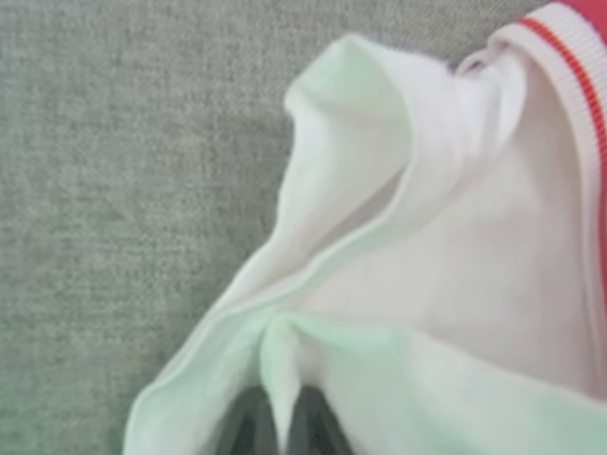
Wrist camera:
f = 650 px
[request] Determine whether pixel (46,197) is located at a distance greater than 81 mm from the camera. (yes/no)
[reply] yes
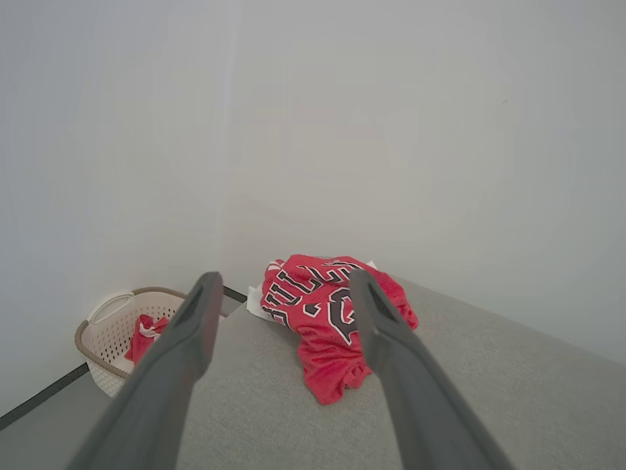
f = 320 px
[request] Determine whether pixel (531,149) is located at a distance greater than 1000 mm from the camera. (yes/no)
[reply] no
